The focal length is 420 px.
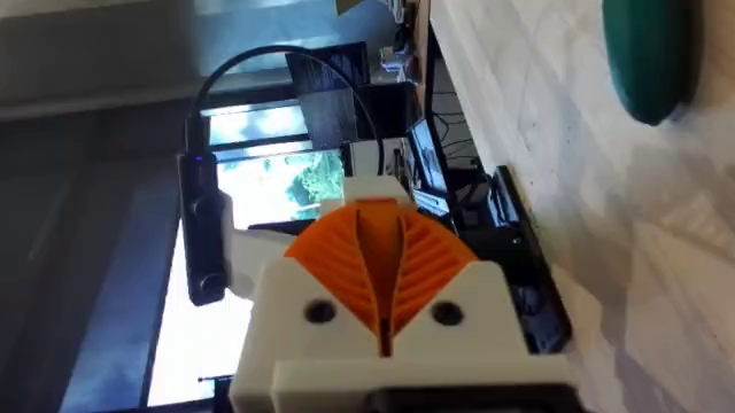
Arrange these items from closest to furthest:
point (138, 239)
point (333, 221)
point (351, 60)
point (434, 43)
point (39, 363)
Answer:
point (333, 221) → point (434, 43) → point (351, 60) → point (39, 363) → point (138, 239)

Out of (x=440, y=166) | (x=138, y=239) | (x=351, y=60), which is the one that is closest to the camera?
(x=440, y=166)

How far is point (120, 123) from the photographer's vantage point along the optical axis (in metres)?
3.01

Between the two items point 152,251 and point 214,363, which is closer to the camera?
point 214,363

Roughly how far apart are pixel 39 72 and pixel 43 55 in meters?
0.17

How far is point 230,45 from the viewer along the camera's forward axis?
2.78 m

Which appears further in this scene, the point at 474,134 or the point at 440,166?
the point at 440,166

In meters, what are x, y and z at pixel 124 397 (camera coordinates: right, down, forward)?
(-1.198, 0.955, 2.027)

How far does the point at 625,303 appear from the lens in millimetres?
278

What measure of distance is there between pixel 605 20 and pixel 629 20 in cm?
1.7

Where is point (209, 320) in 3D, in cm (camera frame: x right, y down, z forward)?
(-87.4, 64.6, 225.4)

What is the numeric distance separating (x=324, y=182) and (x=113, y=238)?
4.598 ft

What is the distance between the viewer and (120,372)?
2089 millimetres

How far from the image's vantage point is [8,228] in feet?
8.31

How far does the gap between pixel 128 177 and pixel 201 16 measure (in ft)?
3.73

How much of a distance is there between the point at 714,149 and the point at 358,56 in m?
1.70

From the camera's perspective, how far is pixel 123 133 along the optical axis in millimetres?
2959

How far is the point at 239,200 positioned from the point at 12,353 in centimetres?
152.3

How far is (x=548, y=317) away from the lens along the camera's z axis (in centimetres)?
38.8

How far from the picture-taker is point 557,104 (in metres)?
0.34

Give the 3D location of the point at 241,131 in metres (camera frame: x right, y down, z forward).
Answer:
(-0.993, -0.527, 3.192)

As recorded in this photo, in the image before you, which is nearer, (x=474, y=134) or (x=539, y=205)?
(x=539, y=205)

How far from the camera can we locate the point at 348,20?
2690mm
